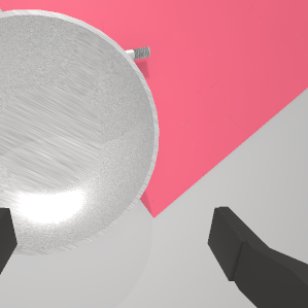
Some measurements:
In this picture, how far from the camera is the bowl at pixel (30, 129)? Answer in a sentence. It's 13 centimetres away.
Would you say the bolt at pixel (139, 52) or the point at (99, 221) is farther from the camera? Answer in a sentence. The bolt at pixel (139, 52) is further.
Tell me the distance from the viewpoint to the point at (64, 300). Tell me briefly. Maybe 15 centimetres.
